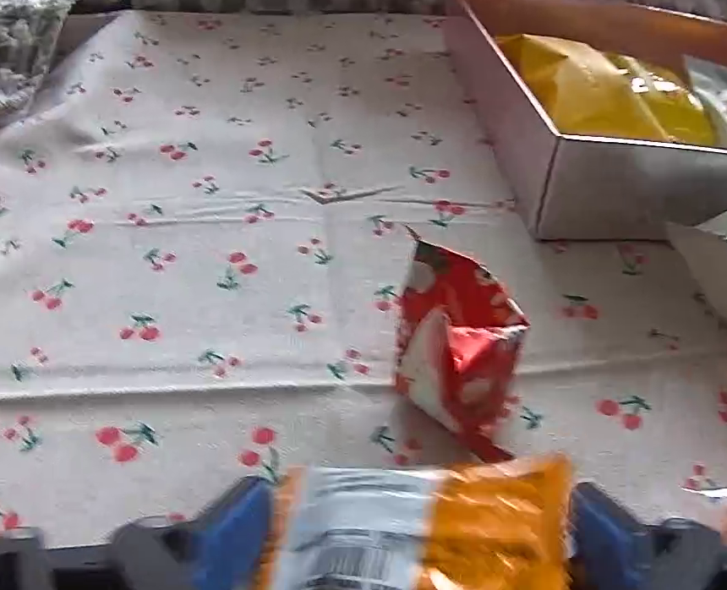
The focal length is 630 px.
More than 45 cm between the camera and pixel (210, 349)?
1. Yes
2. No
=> 2
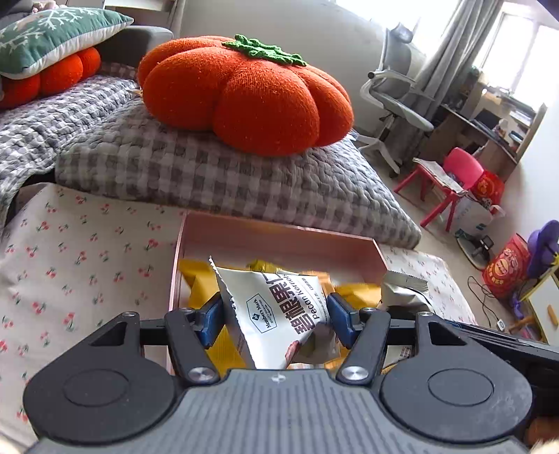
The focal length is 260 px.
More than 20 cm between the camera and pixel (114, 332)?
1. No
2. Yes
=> 1
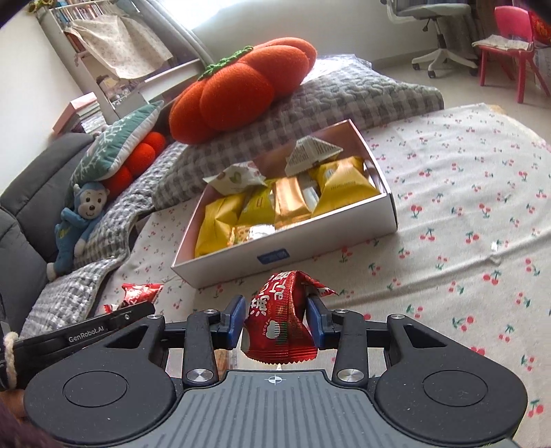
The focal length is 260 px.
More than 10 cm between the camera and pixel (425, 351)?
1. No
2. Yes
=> 1
